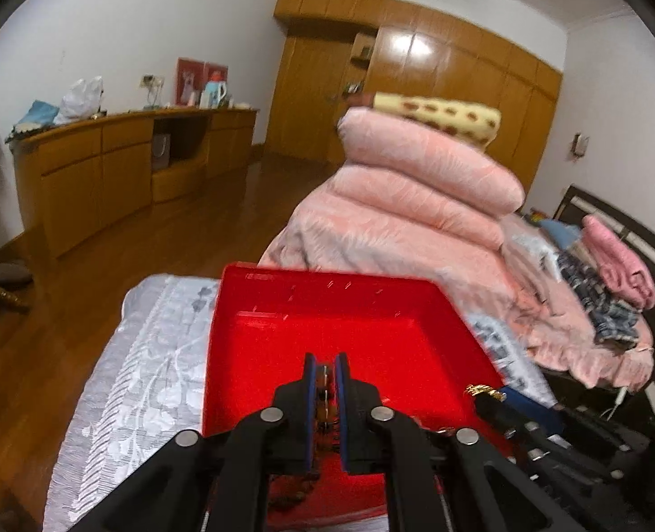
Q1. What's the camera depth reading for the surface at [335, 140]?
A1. I'd say 3430 mm.

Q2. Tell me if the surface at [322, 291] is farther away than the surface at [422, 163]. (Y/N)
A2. N

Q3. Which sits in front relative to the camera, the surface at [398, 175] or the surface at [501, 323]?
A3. The surface at [501, 323] is the nearer one.

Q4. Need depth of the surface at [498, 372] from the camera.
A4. Roughly 210 mm from the viewpoint.

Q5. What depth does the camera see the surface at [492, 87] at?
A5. Looks like 2256 mm.

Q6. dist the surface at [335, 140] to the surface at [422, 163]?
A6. approx 2997 mm

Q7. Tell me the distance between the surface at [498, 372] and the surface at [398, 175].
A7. It's about 724 mm.

